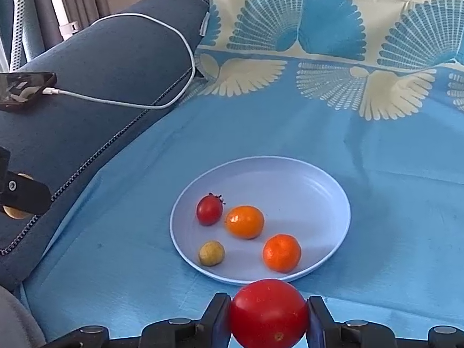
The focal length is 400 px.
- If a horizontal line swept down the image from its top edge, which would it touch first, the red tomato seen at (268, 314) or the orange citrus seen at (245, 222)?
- The orange citrus.
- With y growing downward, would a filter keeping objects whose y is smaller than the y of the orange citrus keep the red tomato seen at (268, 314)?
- No.
